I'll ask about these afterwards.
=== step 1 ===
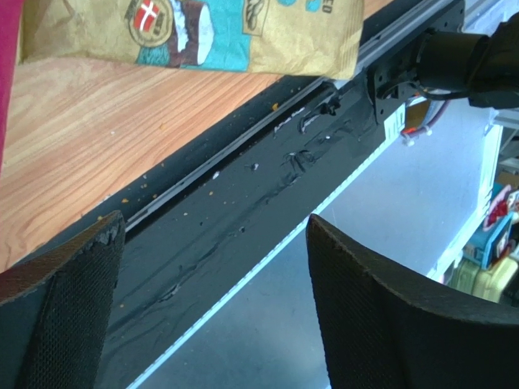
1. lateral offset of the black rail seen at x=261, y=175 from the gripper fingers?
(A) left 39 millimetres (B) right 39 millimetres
B
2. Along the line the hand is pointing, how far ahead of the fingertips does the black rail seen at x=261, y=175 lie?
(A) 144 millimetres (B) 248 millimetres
A
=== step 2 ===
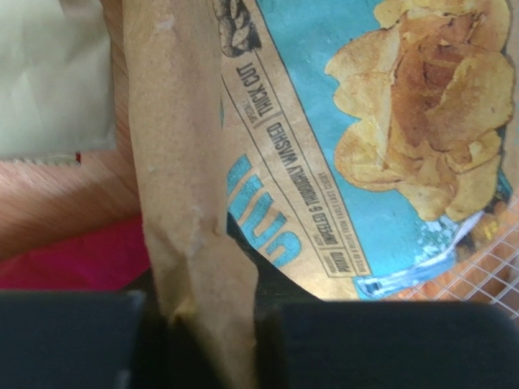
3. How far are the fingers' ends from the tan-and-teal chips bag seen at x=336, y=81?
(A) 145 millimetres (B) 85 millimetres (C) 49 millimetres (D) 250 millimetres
B
